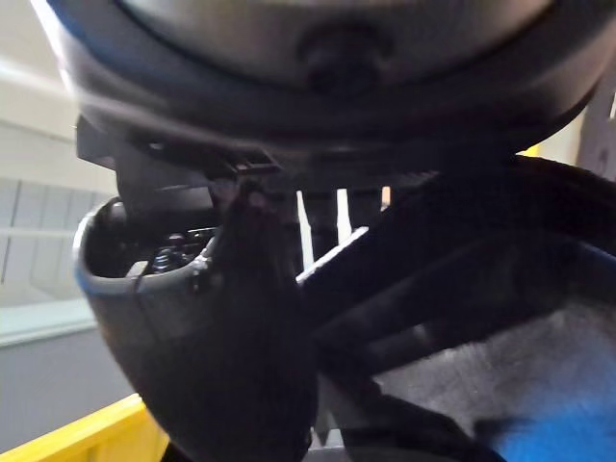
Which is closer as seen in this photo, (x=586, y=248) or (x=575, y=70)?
(x=575, y=70)

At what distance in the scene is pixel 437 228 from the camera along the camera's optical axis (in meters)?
0.08

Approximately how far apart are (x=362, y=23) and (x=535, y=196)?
0.06 meters

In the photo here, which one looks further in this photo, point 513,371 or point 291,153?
point 513,371

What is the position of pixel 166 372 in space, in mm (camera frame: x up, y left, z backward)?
(-34, 36, -72)

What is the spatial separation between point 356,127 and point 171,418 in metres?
0.09

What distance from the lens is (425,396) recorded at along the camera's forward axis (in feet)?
0.34

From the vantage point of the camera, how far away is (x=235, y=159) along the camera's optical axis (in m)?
0.07

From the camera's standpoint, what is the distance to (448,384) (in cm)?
10.3

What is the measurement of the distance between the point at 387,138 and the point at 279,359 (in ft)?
0.21

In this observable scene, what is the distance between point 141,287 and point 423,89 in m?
0.07

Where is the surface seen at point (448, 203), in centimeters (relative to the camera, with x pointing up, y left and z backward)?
(0.8, -3.5, -7.5)

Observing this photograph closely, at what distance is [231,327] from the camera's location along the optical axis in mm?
74

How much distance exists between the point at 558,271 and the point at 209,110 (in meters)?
0.11

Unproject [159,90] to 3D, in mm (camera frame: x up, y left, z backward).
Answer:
(30, 32, -61)

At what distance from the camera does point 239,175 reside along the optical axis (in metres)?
0.08

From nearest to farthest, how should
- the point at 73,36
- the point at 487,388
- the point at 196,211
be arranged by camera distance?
the point at 73,36
the point at 196,211
the point at 487,388

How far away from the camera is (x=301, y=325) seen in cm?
7.8

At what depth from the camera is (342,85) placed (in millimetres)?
62

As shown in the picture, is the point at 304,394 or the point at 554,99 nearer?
the point at 554,99

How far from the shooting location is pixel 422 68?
0.06 meters

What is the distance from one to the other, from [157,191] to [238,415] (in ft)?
0.22

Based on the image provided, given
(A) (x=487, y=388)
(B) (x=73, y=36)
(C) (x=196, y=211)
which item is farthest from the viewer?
(A) (x=487, y=388)
